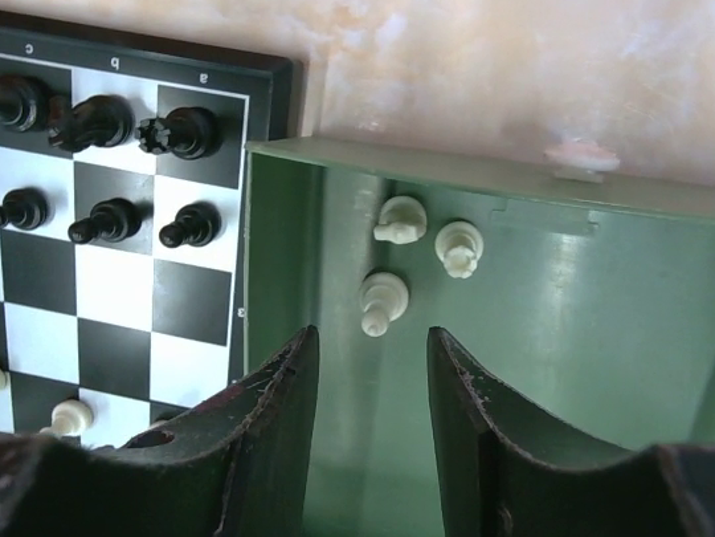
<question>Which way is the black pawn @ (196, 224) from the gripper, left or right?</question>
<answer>left</answer>
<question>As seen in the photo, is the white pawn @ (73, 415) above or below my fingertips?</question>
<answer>Below</answer>
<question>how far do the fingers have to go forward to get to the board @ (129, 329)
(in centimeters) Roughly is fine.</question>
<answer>3</answer>
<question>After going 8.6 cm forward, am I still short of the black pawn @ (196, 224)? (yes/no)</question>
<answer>No</answer>
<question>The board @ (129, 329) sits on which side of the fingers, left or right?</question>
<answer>left</answer>
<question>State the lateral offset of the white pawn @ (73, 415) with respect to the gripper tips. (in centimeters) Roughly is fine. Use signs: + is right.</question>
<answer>-13</answer>
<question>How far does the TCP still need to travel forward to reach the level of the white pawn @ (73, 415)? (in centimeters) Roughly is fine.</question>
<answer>1</answer>
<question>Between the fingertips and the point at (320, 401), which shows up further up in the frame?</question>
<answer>The fingertips</answer>
